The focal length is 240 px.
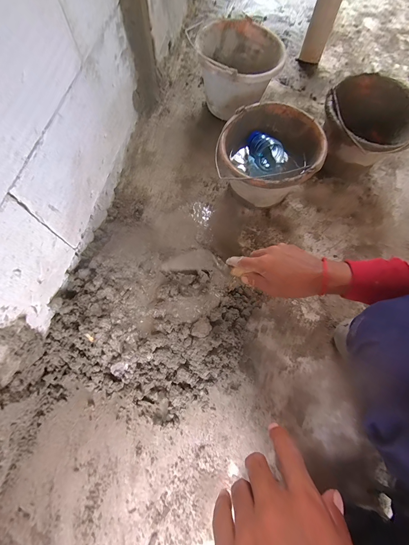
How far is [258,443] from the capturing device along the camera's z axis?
19.34 inches

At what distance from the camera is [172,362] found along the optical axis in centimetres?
47.9

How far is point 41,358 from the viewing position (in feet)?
1.610

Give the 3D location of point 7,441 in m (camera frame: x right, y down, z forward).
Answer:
(-0.361, 0.311, 0.448)

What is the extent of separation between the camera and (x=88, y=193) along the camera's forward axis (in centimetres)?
54.9

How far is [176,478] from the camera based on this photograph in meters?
0.470

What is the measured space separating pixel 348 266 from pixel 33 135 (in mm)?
523

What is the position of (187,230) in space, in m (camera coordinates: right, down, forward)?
(-0.045, -0.109, 0.634)

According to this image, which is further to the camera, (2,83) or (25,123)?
(25,123)

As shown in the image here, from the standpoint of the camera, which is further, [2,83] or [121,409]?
[121,409]

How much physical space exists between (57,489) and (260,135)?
0.846 meters

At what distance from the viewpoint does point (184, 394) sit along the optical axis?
492 mm

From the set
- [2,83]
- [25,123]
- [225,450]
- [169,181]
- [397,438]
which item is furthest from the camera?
[169,181]

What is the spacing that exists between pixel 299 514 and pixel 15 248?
470mm

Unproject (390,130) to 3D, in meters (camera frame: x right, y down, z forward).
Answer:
(0.483, -0.370, 0.634)

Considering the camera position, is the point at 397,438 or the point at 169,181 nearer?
the point at 397,438

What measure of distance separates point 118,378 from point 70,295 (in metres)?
0.206

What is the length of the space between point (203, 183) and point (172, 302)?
1.227 feet

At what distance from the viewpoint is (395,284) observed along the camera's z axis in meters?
0.329

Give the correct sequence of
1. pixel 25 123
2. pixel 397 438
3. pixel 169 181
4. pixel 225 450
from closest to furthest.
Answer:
pixel 397 438
pixel 25 123
pixel 225 450
pixel 169 181

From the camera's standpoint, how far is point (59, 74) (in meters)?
0.403

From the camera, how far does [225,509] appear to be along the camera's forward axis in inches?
7.83

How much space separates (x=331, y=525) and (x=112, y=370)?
1.359ft
